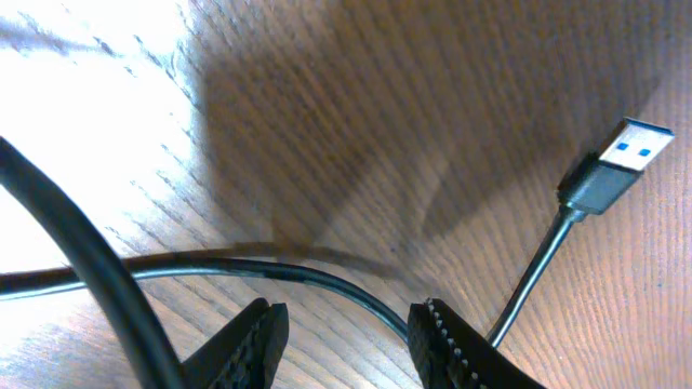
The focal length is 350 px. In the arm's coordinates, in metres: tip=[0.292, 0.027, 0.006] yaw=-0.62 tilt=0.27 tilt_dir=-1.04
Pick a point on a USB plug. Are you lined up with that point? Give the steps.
USB plug: at (620, 163)
Going straight down, the gripper lands at: (331, 272)
Error right in the picture ≈ 0.090 m
Error up in the picture ≈ 0.031 m
Picture right, in the arm's axes = (cos(yaw), sin(yaw)) = (cos(-0.62), sin(-0.62)) = (0.814, -0.581)
Picture up, in the arm's axes = (-sin(yaw), cos(yaw)) = (0.581, 0.814)
Move = error right × picture right + error up × picture up = 0.090 × (0.814, -0.581) + 0.031 × (0.581, 0.814) = (0.091, -0.027) m
New position = tip + move = (0.292, 0.027) + (0.091, -0.027) = (0.383, 0.000) m
Length of the move = √(0.091² + (-0.027)²) = 0.095 m
Lined up (within 0.02 m)? 0.095 ≥ 0.02, so no
